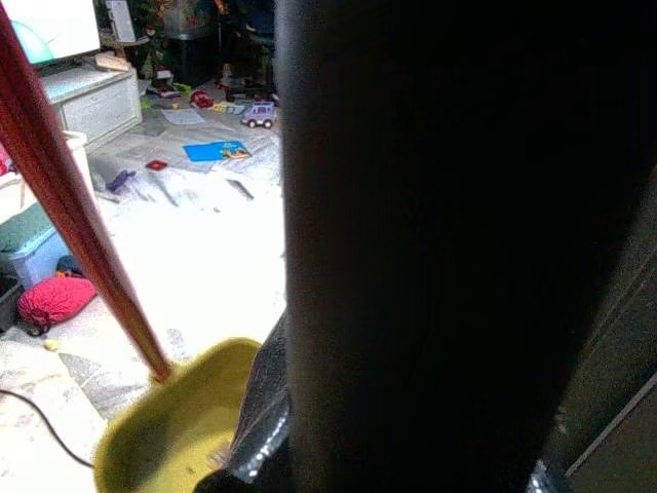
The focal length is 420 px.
So how far away from us is the spot at (369, 384) in this picture? Roughly is fine.
7 cm

So how far away from us is the spot at (336, 263) in this picture? Roughly is fine.
6 cm

So how far away from us is the spot at (420, 118) in this picture? Roughly is fine.
5 cm

So how far away from us is the spot at (53, 304) in this picture? Roughly is fine.
86 cm

So how far away from us is the spot at (91, 433) in this picture? Roughly is fine.
72 cm

So how far away from us is the spot at (92, 369) in this picture? Roughly is fine.
81 cm

